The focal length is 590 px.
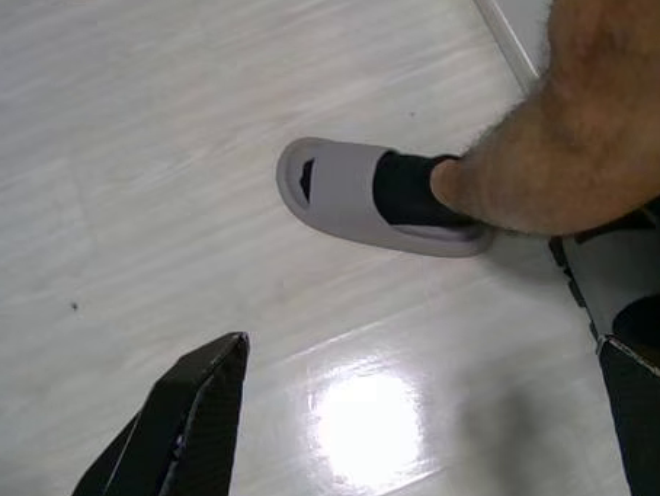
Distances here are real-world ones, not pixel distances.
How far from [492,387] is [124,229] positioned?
49.9 cm

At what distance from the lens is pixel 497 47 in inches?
30.60

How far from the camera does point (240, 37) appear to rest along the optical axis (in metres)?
0.837

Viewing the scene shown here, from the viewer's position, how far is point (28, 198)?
32.07 inches

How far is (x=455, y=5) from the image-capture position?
2.634 feet

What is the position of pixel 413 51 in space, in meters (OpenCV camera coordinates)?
(0.113, -0.261, 0.792)

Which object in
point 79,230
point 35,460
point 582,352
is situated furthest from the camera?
point 79,230

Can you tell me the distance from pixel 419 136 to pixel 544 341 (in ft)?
0.981

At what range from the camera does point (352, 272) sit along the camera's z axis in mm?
712

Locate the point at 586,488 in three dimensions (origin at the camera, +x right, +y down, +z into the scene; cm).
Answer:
(27.7, 25.9, 60.2)

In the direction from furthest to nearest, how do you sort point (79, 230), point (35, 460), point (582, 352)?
point (79, 230), point (35, 460), point (582, 352)

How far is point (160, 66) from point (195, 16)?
8.8 centimetres

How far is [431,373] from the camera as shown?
66.0 centimetres

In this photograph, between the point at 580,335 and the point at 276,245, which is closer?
the point at 580,335

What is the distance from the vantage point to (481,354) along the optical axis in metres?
0.658

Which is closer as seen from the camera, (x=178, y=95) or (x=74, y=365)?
(x=74, y=365)

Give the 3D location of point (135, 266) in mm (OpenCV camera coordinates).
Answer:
(-243, 25, 761)

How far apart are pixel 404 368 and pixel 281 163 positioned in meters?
0.299

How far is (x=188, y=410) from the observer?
0.083m

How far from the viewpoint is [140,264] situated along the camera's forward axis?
76.1 cm

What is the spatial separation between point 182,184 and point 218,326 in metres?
0.197

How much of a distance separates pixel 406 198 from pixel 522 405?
26.5cm

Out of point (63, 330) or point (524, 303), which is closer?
point (524, 303)
